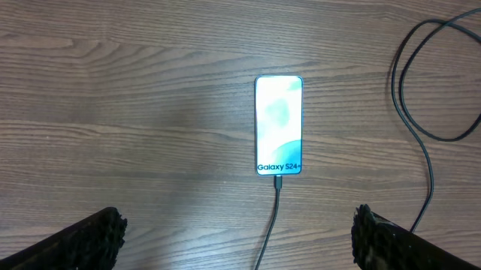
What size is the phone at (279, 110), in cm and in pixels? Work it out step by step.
Real size ~ 15.7 cm
Endpoints: (279, 76), (279, 174)
Size in pixels = 174 - 76 = 98 px
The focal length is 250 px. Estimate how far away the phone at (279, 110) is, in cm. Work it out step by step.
Depth = focal length * real size / size in pixels = 250 * 15.7 / 98 = 40.1 cm
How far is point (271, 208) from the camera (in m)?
0.409
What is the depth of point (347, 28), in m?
0.397
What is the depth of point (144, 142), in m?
0.378
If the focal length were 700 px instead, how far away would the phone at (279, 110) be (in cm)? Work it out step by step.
Depth = focal length * real size / size in pixels = 700 * 15.7 / 98 = 112.1 cm
